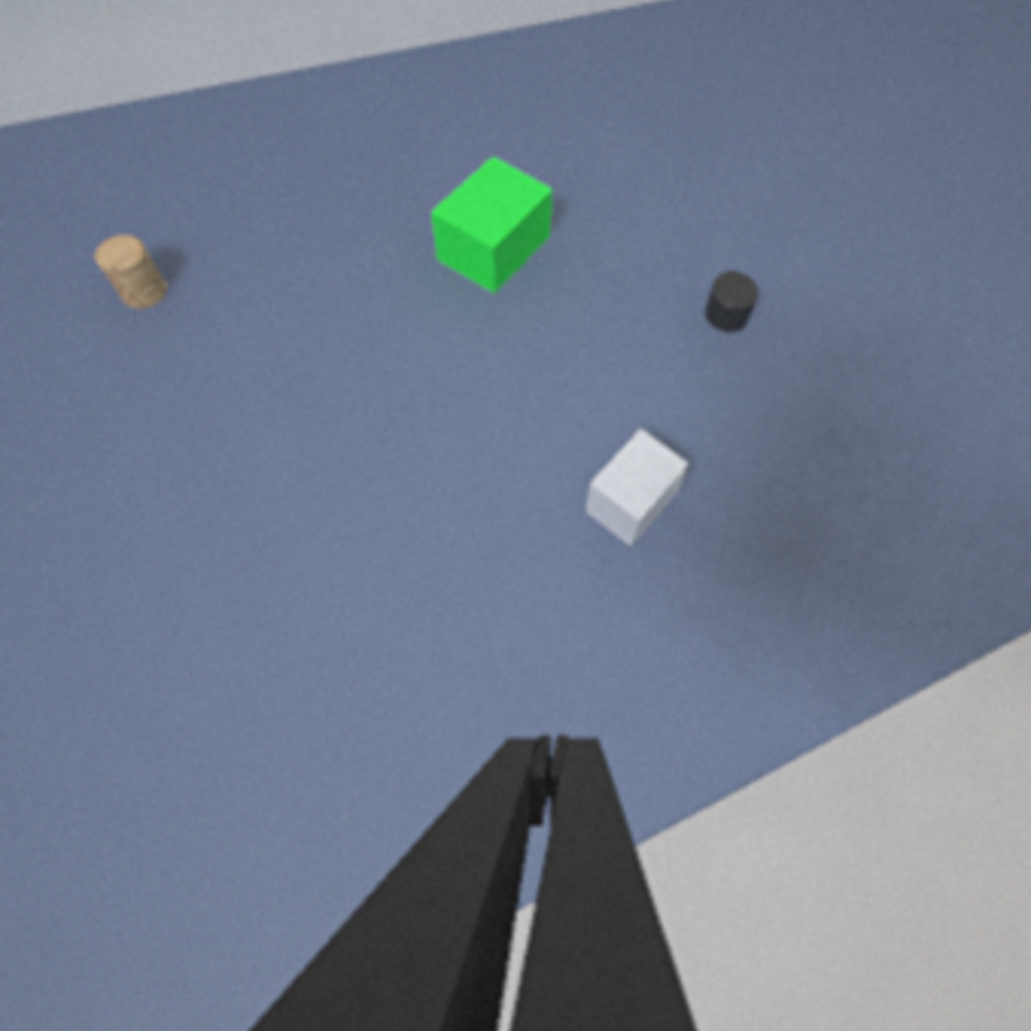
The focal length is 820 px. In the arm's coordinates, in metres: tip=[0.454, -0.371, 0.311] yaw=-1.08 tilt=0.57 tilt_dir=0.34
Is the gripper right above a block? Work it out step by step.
Block: at (634, 488)
Going straight down, the gripper lands at: (532, 845)
Offset right in the image ≈ 0.042 m
Offset up in the image ≈ 0.164 m
Image right, in the arm's axes = (cos(yaw), sin(yaw)) = (cos(-1.08), sin(-1.08)) = (0.471, -0.882)
Image up, in the arm's axes = (-sin(yaw), cos(yaw)) = (0.882, 0.471)
Move = offset right × image right + offset up × image up = 0.042 × (0.471, -0.882) + 0.164 × (0.882, 0.471) = (0.164, 0.040) m
Goal = tip + move = (0.454, -0.371) + (0.164, 0.040) = (0.618, -0.331) m
Length of the move = √(0.164² + 0.040²) = 0.169 m
Lined up (within 0.02 m)? 0.169 ≥ 0.02, so no
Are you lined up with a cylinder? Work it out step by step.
Cylinder: at (731, 302)
Going straight down, the gripper lands at: (532, 845)
Offset right in the image ≈ 0.105 m
Offset up in the image ≈ 0.298 m
Image right, in the arm's axes = (cos(yaw), sin(yaw)) = (cos(-1.08), sin(-1.08)) = (0.471, -0.882)
Image up, in the arm's axes = (-sin(yaw), cos(yaw)) = (0.882, 0.471)
Move = offset right × image right + offset up × image up = 0.105 × (0.471, -0.882) + 0.298 × (0.882, 0.471) = (0.312, 0.048) m
Goal = tip + move = (0.454, -0.371) + (0.312, 0.048) = (0.766, -0.323) m
Length of the move = √(0.312² + 0.048²) = 0.316 m
Lined up (within 0.02 m)? 0.316 ≥ 0.02, so no
